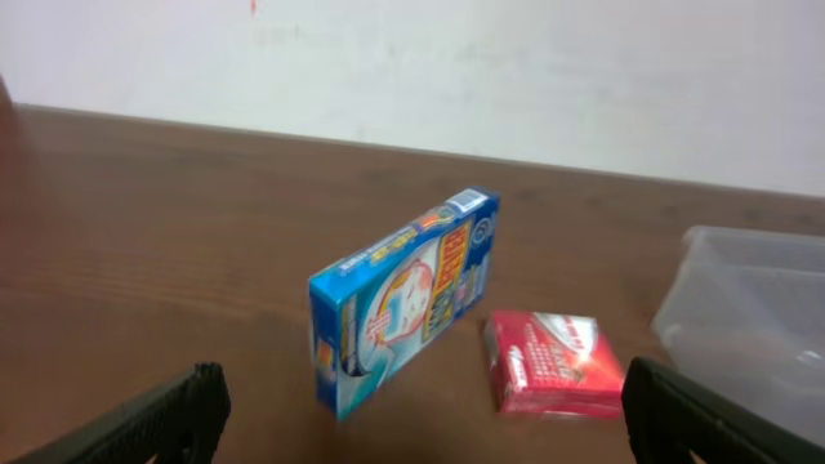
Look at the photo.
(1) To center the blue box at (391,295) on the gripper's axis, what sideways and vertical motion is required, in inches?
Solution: Left 0.6 in, down 3.0 in
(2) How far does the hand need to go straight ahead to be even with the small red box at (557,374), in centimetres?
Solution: 13.4 cm
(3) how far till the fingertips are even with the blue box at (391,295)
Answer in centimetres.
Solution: 14.4 cm
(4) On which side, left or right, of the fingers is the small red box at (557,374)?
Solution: Right
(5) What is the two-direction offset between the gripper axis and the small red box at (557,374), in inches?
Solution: Right 3.7 in, down 5.2 in
